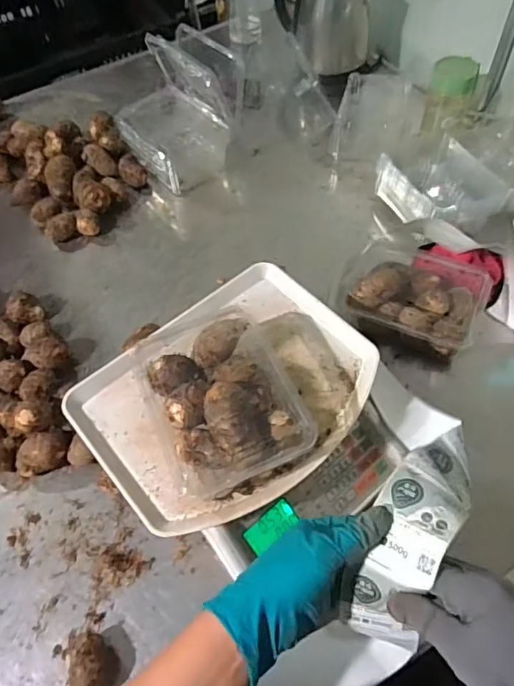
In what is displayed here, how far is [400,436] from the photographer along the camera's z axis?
0.534m

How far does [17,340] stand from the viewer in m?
0.703

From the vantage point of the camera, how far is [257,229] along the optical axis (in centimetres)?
83.6

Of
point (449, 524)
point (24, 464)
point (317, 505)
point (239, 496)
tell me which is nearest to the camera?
point (449, 524)

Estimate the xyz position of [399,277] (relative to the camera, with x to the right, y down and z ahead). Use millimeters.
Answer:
(184, -84, 658)

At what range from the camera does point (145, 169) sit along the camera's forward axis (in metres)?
0.876

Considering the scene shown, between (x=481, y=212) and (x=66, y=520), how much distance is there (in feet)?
2.301

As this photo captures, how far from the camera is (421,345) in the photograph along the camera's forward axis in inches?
26.82

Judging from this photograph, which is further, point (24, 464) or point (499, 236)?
point (499, 236)

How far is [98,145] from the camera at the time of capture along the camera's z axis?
0.903 meters

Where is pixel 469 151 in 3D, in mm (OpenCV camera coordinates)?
(331, -299, 810)

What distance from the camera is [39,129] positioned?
0.945m

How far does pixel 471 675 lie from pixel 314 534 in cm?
12.7

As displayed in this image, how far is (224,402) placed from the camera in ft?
1.456

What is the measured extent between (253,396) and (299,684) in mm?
473

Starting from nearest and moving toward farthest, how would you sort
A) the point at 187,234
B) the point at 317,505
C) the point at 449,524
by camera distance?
the point at 449,524, the point at 317,505, the point at 187,234

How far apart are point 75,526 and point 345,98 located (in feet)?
2.607

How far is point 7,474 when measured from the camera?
61.1 cm

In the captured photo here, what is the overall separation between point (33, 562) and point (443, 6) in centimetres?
105.0

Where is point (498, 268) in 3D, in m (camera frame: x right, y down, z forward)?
(0.331, -0.101, 0.705)

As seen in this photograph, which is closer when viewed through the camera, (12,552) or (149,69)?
(12,552)

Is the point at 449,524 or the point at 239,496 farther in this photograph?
the point at 239,496

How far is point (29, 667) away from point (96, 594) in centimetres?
8.9
